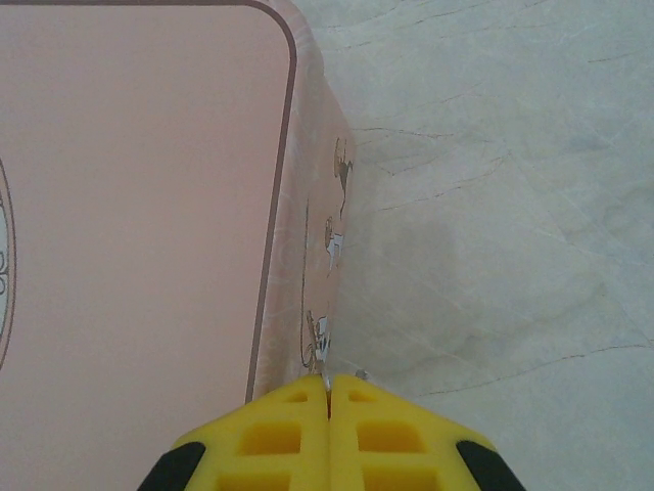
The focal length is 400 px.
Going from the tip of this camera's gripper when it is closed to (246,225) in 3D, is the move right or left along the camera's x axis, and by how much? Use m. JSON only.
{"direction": "left", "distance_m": 0.018}

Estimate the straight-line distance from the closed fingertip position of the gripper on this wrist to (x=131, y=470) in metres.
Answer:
0.050

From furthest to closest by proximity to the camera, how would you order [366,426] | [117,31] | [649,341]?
[649,341], [117,31], [366,426]

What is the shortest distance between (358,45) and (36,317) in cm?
15.0

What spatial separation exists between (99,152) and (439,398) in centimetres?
14.4

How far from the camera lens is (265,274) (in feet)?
0.279

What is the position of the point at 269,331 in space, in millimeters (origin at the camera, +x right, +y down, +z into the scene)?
(-11, 18, 85)

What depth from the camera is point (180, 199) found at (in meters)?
0.091

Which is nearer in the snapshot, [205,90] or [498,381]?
[205,90]

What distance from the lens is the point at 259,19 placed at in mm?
87

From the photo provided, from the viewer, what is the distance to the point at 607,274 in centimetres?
14.6

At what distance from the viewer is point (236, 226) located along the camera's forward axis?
0.087m

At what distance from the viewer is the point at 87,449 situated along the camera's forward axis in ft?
0.319

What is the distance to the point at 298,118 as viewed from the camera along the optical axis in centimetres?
8.5

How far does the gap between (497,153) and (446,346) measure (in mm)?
78

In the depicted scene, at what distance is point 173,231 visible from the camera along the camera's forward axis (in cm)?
9.1

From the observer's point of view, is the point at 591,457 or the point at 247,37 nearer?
the point at 247,37

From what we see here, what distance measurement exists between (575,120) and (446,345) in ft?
0.322

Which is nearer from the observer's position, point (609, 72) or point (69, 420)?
point (69, 420)

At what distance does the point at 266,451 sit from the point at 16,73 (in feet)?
0.380

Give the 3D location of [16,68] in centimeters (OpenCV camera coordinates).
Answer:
(-8.2, -4.8, 10.7)

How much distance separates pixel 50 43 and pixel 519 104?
0.508 feet

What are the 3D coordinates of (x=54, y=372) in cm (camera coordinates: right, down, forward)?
(-6.7, 3.2, 10.0)

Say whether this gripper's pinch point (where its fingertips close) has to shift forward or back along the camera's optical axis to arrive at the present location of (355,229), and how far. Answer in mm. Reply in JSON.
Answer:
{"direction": "forward", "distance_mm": 74}

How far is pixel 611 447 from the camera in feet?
0.474

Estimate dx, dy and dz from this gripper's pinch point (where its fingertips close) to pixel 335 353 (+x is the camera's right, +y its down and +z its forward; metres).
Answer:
(0.004, 0.009, 0.075)

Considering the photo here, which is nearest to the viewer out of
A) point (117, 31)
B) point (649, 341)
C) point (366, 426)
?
point (366, 426)
